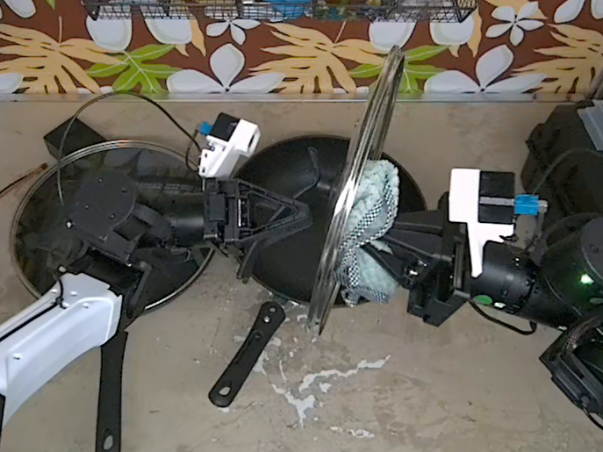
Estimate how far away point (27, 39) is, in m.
1.164
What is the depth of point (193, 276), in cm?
89.7
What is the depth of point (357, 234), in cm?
51.6
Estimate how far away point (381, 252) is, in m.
0.557
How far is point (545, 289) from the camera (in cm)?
51.1
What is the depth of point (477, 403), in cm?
87.4
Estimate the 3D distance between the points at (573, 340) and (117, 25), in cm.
89.3
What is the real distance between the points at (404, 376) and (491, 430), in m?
0.128
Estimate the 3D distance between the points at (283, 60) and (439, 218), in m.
0.730
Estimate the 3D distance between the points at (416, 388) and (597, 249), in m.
0.487
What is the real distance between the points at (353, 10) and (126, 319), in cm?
57.3
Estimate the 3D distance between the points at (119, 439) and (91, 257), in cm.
23.8
